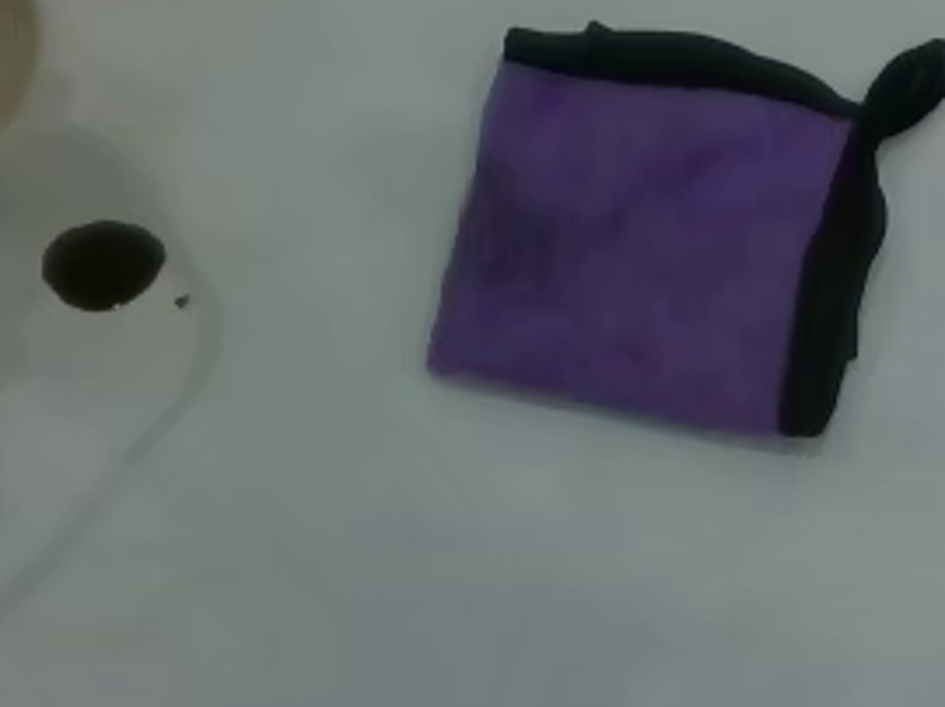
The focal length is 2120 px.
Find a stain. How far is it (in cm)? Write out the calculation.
Pixel: (99, 264)
Edge pixels: (43, 266), (162, 266)
Size in the image = 162 − 43 = 119 px
Real size ≈ 3.4 cm
Depth = focal length × real size / size in the image = 2120 × 3.4 / 119 = 60.6 cm
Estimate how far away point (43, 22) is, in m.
0.648
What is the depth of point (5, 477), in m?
0.562
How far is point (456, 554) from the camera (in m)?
0.543
